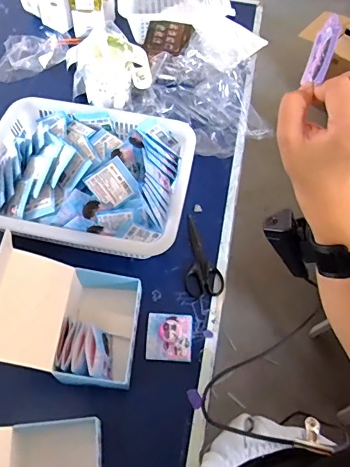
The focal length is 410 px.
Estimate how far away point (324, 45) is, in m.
0.324
